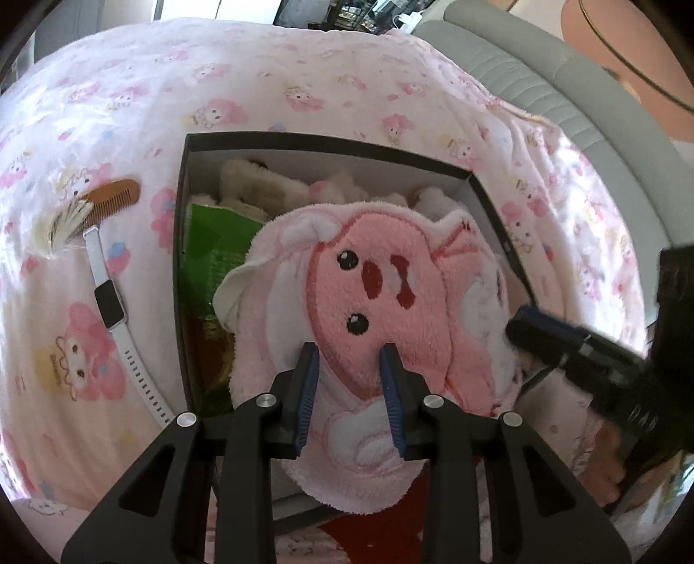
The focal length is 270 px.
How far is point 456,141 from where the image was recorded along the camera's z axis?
386mm

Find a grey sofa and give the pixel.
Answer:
(564, 87)

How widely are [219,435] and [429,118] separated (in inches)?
21.32

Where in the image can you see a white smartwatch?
(111, 304)

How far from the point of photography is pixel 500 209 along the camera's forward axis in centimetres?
33.7

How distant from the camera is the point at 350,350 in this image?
12.0 cm

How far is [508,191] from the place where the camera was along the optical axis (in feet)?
1.166

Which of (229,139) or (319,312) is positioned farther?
(229,139)

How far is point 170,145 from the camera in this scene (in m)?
0.245

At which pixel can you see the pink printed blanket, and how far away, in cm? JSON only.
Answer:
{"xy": [304, 70], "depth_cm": 46.9}

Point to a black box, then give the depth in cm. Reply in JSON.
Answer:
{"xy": [325, 141], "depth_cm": 19.3}

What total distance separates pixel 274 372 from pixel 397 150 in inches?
8.36

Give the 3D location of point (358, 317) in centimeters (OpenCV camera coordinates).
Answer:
(0.6, 1.6, 12.5)

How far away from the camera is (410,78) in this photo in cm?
49.6

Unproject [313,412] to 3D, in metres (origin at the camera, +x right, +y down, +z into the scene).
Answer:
(-0.014, 0.057, 0.109)

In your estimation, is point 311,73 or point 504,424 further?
point 311,73

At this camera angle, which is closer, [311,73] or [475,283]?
[475,283]

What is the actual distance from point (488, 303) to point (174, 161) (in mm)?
337

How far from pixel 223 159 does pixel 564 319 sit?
456 millimetres

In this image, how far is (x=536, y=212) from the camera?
0.362 metres

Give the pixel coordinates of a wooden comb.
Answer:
[117, 198]

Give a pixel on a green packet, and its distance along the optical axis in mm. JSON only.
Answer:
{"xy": [213, 247], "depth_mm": 111}

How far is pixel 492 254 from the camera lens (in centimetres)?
16.8
